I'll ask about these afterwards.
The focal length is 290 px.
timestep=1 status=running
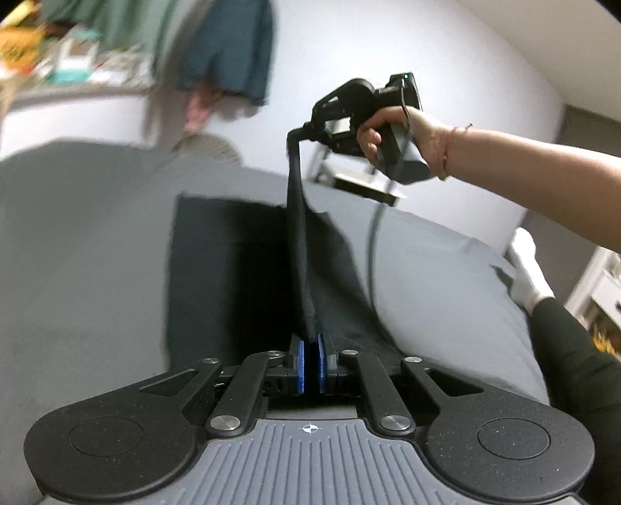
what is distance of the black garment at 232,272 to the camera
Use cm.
Maybe 30.2 cm.

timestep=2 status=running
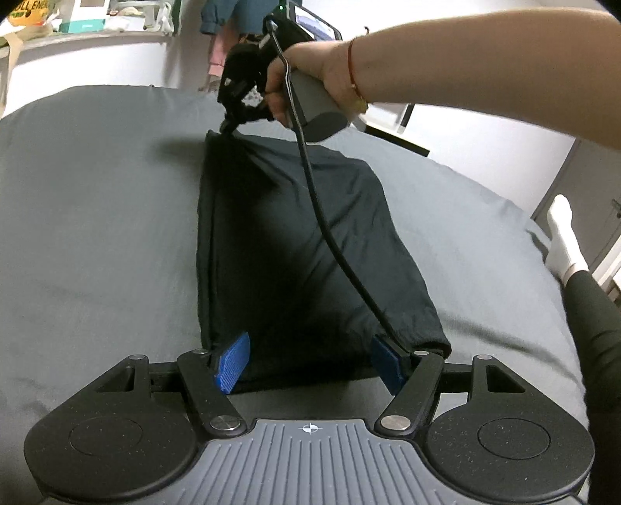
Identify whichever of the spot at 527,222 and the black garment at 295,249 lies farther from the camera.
The farther one is the spot at 527,222.

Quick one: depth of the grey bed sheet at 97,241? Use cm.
Somewhere near 18.0 cm.

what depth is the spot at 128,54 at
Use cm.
It's 68.1 cm away.

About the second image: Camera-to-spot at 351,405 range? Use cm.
Around 16.0 cm.

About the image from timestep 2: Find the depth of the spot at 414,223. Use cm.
Approximately 37.6 cm.

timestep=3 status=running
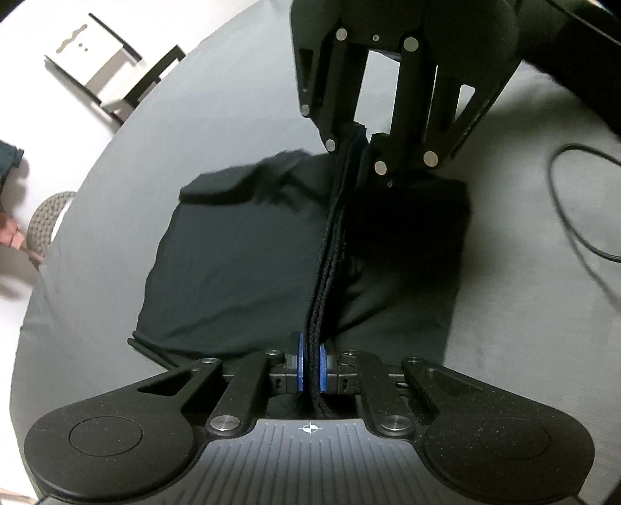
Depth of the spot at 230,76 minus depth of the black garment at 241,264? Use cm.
It's 18.4 cm farther away.

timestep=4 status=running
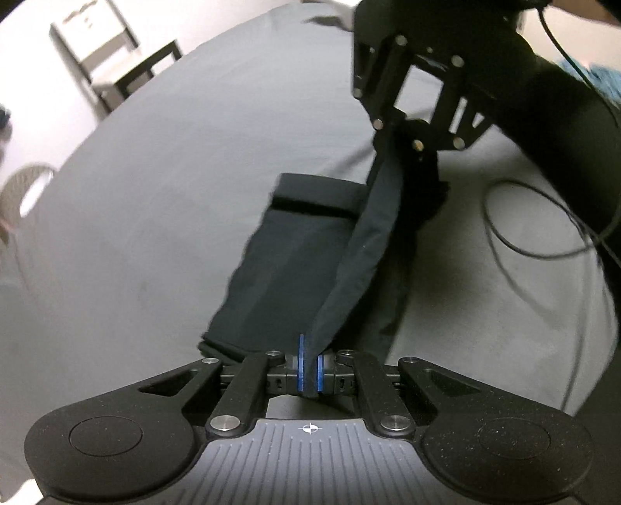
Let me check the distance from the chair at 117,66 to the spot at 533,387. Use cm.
It comes to 183.6 cm.

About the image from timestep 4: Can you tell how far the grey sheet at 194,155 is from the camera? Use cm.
The camera is 38.9 cm from the grey sheet at 194,155.

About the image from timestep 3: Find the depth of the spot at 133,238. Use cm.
33.4 cm or so.

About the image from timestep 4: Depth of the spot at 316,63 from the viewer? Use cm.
It's about 46.7 cm away.

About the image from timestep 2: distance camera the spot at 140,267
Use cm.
That's 18.1 cm.

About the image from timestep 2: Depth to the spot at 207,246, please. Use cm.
The spot at 207,246 sits about 21.3 cm away.

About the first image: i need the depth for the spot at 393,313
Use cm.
That's 34.0 cm.

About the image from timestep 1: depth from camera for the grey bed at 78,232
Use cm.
Roughly 25.7 cm.

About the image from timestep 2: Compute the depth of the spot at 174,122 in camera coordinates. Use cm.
That's 38.4 cm.

